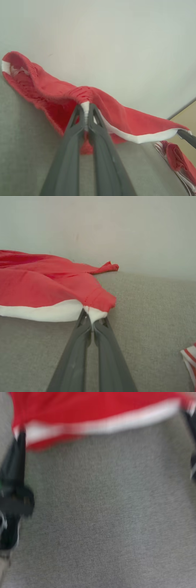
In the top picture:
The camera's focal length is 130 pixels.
Now determine: pixel (95,9) or pixel (43,7), which is farther from the camera?
pixel (95,9)

How far does pixel (114,59) lie from the point of view of this shot (cm)? Round it.
43

Please compute the straight-line distance between pixel (95,9) and pixel (114,59). Measure in cm. Round it.
15

Which one is less deep in the scene, pixel (135,25) or pixel (12,37)?
pixel (12,37)

How far apart are pixel (135,25) and pixel (2,32) in real space, point to point (cm)? Round it.
36

What's the depth of pixel (2,32) in this frame (cm)? Round it.
28

